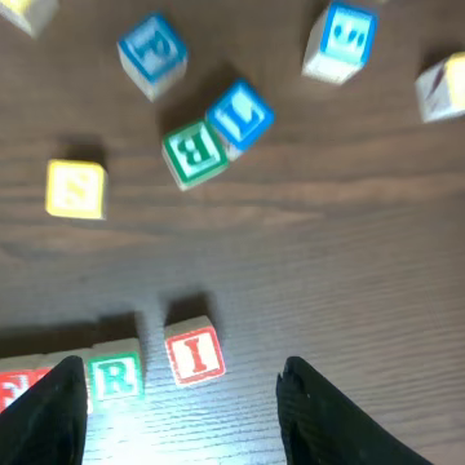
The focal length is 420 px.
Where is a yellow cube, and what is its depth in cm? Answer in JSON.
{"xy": [76, 182], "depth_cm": 23.8}
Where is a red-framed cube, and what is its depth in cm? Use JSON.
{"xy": [191, 340], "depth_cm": 24.3}
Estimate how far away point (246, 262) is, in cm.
27.6
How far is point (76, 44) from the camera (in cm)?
26.7
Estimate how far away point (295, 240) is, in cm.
27.8
